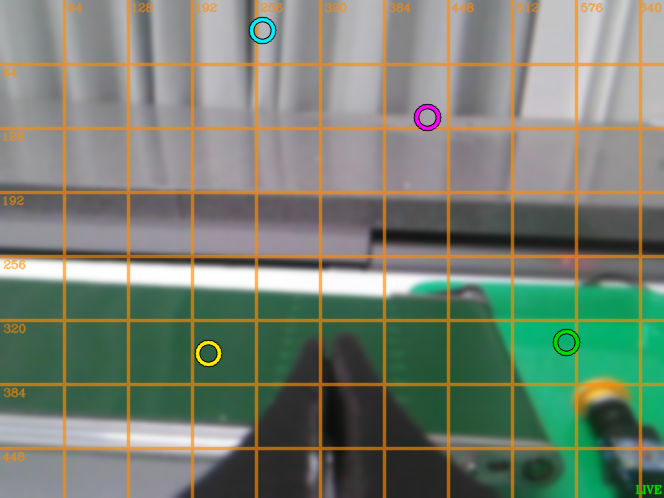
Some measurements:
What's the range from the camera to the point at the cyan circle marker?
41.8 inches.
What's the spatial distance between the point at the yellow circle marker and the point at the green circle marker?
13.1 inches.
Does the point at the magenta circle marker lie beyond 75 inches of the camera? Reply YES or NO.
NO.
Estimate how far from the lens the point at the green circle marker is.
18.9 inches.
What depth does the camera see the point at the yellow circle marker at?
13.2 inches.
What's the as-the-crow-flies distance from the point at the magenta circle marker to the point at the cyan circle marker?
15.4 inches.
